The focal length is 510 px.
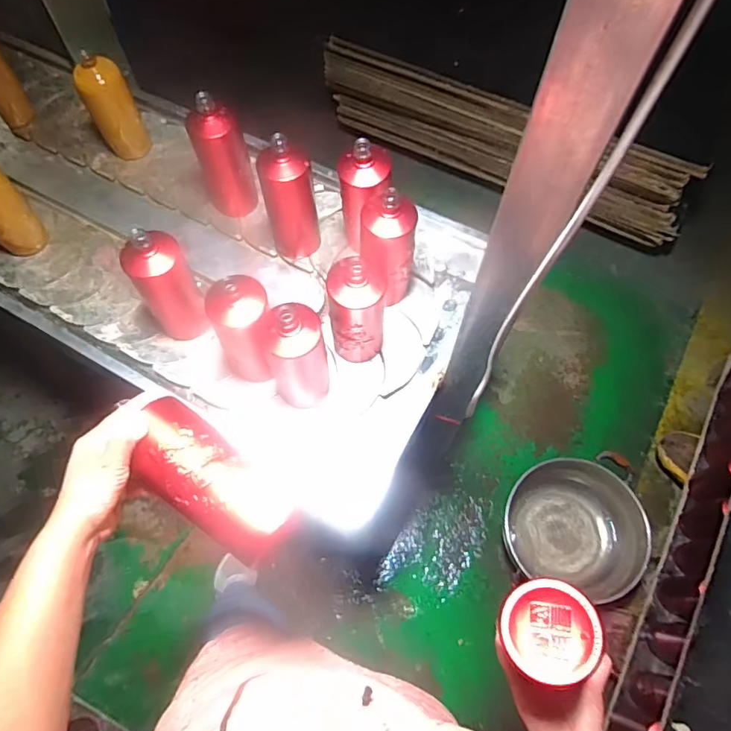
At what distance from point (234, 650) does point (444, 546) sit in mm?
808

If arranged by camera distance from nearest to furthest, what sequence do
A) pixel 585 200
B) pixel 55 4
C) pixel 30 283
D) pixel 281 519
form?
pixel 585 200
pixel 30 283
pixel 55 4
pixel 281 519

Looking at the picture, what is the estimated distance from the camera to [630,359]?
1.657 meters

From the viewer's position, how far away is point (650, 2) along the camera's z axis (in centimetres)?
27.8

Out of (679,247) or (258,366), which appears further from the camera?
(679,247)

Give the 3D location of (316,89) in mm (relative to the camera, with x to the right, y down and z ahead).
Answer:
(-175, -969, 1851)

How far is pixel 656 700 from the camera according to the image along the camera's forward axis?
99.5cm

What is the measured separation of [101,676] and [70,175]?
3.767 ft

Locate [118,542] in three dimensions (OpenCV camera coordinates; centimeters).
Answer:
(-66.1, 47.7, 133.2)

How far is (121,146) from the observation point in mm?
1002

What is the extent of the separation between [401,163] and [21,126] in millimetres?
1212

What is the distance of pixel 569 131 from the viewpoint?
35.5 cm

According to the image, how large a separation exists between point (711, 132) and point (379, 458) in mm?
1355

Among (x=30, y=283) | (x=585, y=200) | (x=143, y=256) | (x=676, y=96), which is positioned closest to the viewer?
(x=585, y=200)

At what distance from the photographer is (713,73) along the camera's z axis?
1.431m

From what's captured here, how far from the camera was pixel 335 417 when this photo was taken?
133.9cm

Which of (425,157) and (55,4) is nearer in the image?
(55,4)

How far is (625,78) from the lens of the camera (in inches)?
12.30

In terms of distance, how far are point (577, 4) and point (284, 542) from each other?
1.226 m

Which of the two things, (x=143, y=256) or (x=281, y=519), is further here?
(x=281, y=519)

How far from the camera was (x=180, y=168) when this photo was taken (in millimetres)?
1019

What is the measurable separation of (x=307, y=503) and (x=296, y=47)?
152.3 centimetres

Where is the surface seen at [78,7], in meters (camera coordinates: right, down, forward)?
(-0.576, -0.714, 1.051)
